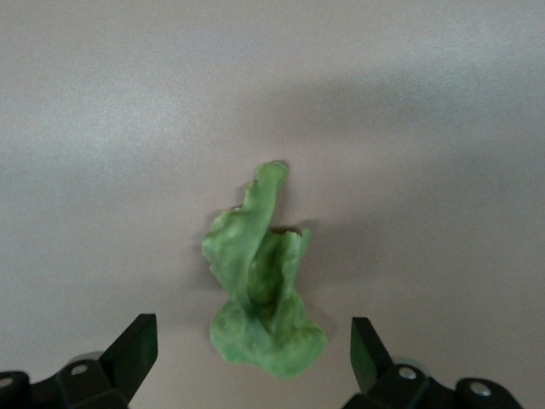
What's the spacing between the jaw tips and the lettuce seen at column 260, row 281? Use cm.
3.0 cm.
